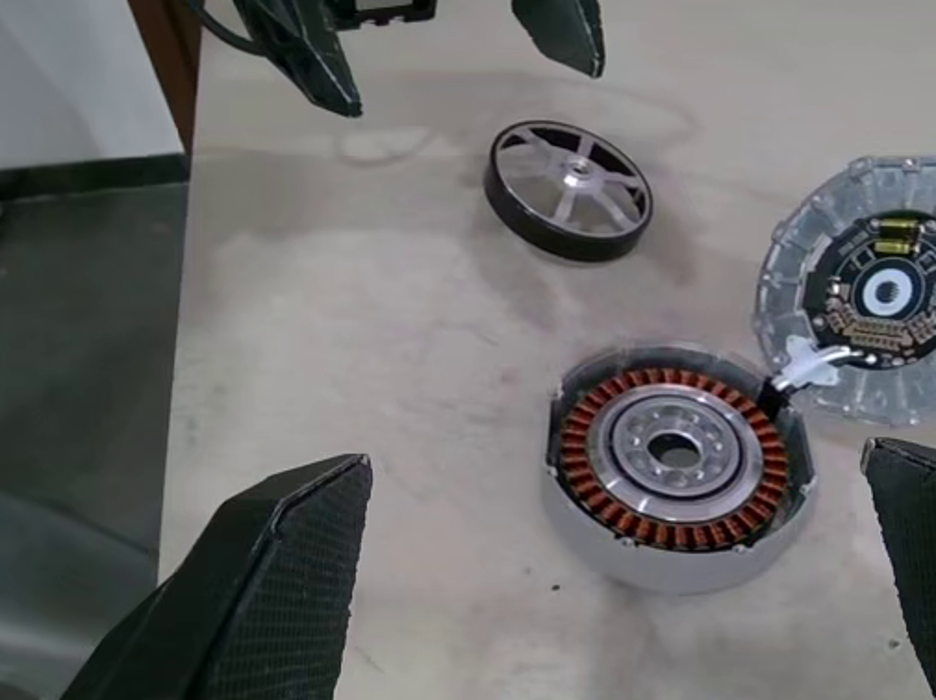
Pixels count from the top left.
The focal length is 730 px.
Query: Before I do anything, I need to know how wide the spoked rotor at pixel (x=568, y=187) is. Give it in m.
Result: 0.081 meters
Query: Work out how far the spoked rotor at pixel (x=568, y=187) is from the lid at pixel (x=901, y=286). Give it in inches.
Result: 6.4 inches
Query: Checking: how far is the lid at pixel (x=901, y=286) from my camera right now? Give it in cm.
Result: 24.1 centimeters
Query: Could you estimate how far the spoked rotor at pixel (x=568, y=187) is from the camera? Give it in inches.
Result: 13.5 inches
